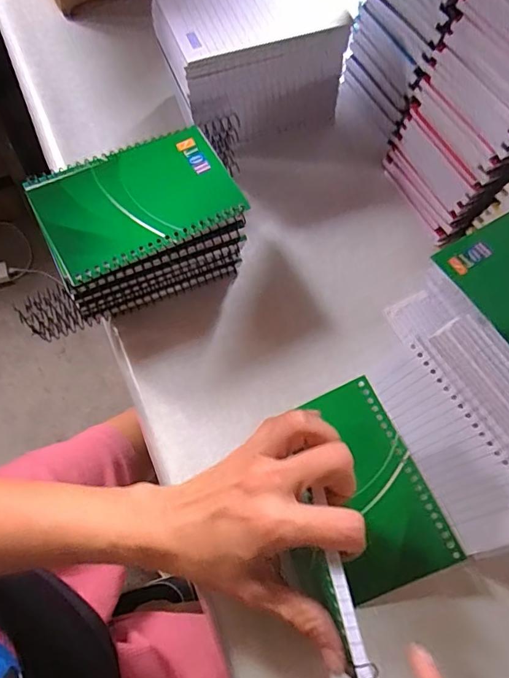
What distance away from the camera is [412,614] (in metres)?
0.313

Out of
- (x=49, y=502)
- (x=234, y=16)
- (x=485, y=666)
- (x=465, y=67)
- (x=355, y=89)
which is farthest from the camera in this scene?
(x=355, y=89)

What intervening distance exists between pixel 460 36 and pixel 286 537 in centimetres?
32.9

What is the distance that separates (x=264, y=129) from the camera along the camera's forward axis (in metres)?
0.439

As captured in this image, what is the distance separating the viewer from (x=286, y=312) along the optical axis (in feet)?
1.281

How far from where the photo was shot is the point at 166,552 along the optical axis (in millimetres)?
256

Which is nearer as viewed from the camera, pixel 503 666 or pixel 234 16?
pixel 503 666

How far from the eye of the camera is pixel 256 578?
0.833 ft

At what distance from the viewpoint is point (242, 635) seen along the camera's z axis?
0.970 ft

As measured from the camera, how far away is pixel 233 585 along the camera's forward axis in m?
0.251

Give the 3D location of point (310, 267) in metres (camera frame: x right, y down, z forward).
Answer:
(0.042, -0.056, 0.407)

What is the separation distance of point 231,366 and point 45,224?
163 mm

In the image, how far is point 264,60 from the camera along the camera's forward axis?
0.370 metres

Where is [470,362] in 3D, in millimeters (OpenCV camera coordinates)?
(127, 16, 305)

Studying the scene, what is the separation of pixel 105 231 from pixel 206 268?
0.088 meters

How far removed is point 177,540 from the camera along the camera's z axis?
0.255 meters

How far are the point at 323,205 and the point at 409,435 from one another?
8.51 inches

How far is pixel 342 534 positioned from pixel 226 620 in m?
0.117

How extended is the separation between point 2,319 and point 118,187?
0.994 m

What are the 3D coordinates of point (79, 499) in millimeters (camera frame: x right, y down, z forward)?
(-107, 98, 279)

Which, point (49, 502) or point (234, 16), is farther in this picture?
point (234, 16)

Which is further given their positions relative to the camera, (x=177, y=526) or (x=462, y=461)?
(x=462, y=461)

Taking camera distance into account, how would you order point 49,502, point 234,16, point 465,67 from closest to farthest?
point 49,502, point 465,67, point 234,16
